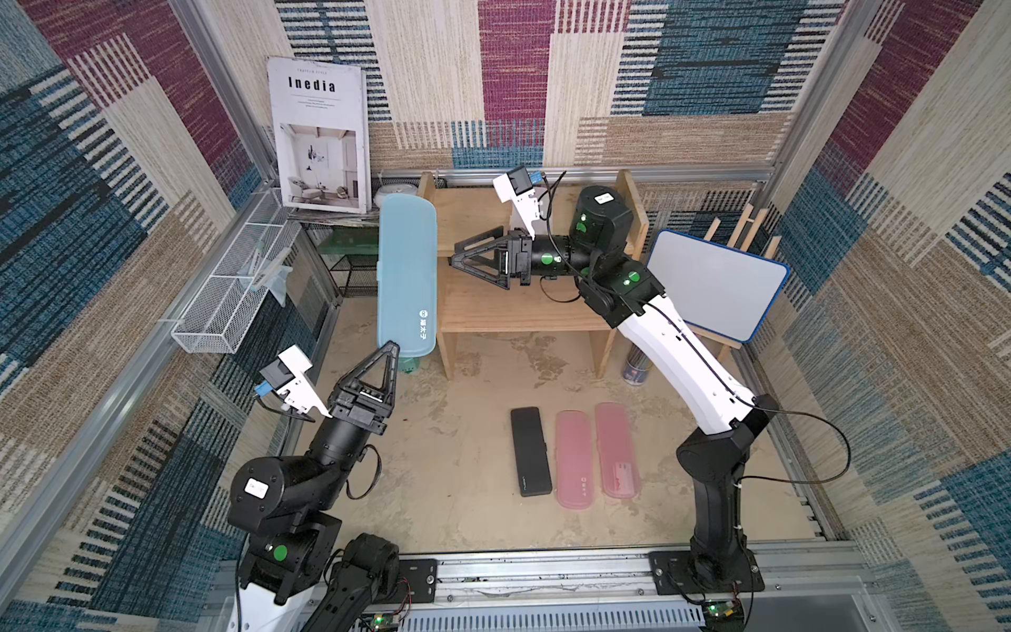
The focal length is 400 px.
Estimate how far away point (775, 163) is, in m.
0.944
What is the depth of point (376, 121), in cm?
86.7
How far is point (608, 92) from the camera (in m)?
0.831
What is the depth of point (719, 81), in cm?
82.1
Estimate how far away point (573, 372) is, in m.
1.048
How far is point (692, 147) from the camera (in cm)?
93.1
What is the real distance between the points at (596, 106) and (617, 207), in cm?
49.8
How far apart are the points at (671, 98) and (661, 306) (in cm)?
58.2
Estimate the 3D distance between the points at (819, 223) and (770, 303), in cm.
18.9
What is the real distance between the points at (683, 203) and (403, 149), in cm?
72.2
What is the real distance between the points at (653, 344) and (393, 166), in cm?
75.7
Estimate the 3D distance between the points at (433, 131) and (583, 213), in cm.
56.8
